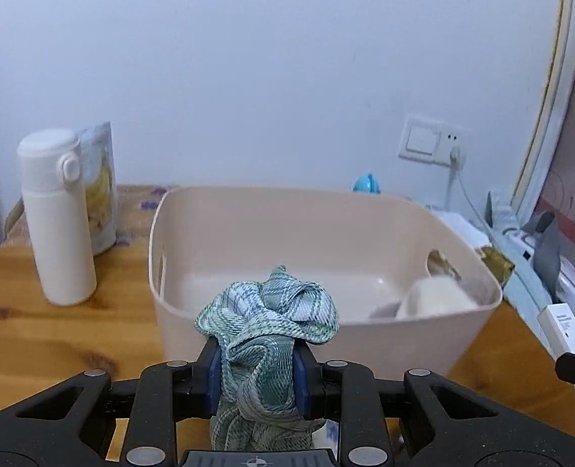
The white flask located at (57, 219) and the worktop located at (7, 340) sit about 14 centimetres from each other.
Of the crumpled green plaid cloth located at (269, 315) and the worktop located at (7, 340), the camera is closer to the crumpled green plaid cloth.
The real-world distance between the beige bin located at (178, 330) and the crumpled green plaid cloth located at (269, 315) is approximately 11 centimetres.
